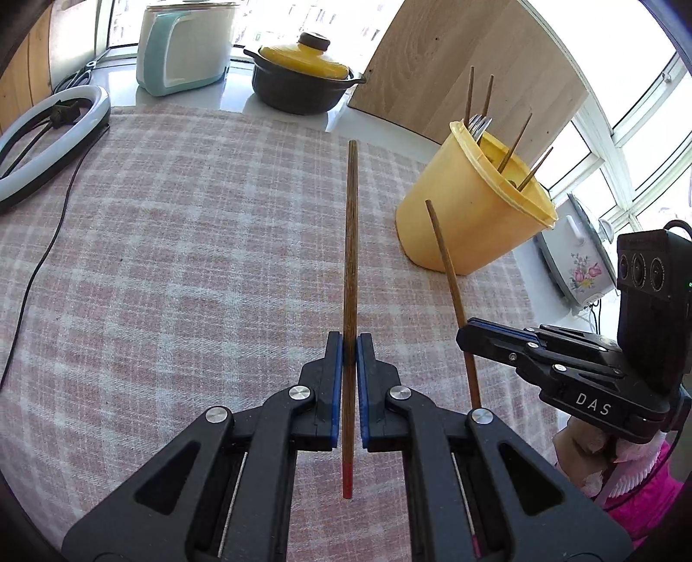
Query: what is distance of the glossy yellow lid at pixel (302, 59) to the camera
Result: Around 27.8 centimetres
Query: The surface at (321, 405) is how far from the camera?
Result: Around 7.5 centimetres
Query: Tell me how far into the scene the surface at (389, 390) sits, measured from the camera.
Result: Around 7.9 centimetres
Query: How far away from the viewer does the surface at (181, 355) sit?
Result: Around 15.5 centimetres
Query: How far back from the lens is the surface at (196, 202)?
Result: Around 21.4 centimetres
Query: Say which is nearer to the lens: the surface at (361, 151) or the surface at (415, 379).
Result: The surface at (415, 379)
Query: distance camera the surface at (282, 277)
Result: Around 21.8 centimetres
